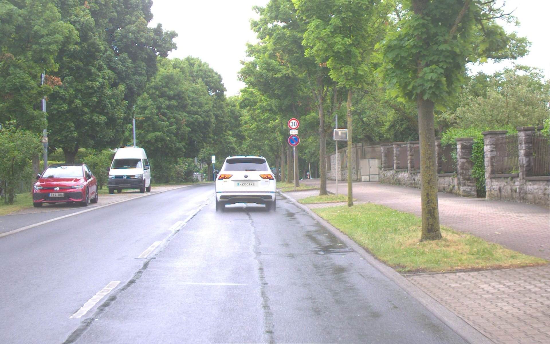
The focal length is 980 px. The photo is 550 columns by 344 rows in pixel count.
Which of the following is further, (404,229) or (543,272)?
(404,229)

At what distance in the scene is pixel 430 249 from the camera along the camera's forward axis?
45.1 feet

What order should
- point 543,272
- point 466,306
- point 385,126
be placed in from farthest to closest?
1. point 385,126
2. point 543,272
3. point 466,306

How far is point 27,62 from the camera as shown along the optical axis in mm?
30882

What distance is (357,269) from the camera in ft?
42.9

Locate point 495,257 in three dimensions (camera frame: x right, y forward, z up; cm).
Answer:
(289, 1275, -115)

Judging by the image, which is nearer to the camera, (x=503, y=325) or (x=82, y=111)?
(x=503, y=325)

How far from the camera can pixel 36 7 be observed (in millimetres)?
31443

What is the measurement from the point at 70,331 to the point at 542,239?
29.9 feet

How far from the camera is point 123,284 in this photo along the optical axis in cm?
1140

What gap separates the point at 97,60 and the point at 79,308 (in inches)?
1432

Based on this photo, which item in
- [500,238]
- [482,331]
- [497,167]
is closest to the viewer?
[482,331]

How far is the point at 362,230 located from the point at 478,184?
15594 millimetres

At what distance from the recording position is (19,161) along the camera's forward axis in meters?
38.5

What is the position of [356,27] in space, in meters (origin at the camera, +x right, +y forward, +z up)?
(2.24, 26.40, 3.75)

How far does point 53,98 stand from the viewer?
39.5 metres

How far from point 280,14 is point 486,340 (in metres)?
27.2

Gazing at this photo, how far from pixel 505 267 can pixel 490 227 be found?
5.75 m

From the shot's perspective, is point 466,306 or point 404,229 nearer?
point 466,306

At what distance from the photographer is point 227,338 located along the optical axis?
7.98m

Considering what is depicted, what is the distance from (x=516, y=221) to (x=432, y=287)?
8.34 m

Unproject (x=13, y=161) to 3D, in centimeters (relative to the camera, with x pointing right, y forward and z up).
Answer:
(-1023, 3867, 26)

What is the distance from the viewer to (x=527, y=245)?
14.4m
